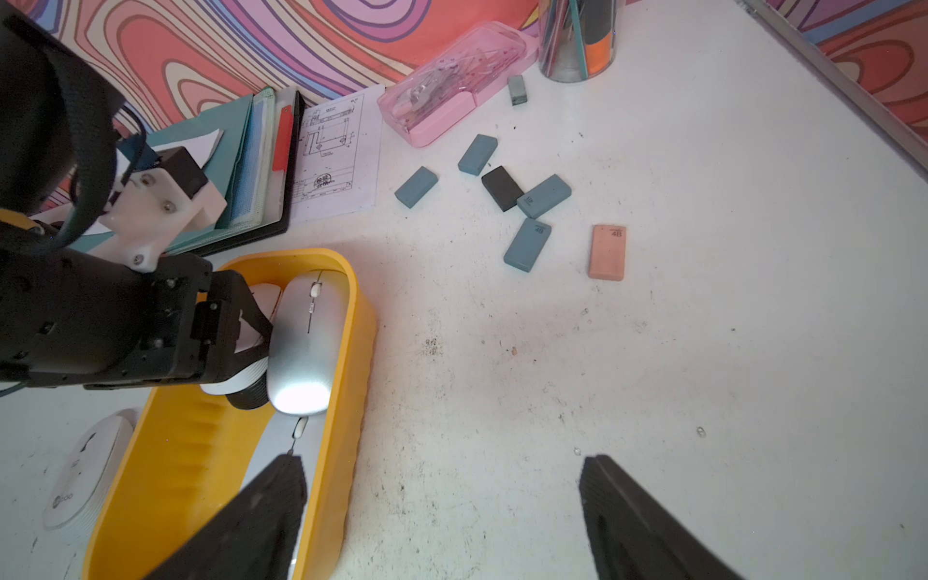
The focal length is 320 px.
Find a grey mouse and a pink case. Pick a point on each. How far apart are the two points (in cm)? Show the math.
Grey mouse: at (304, 347), depth ≈ 24.5 cm
Pink case: at (449, 85), depth ≈ 41.3 cm
Gap across the image ≈ 30.3 cm
Depth gap = 41.3 − 24.5 = 16.8 cm
Straight-line distance = √(gap across the image² + depth gap²) = √(30.3² + 16.8²) = 34.6 cm
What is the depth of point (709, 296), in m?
0.252
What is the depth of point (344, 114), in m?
0.463
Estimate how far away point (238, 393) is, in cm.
27.2
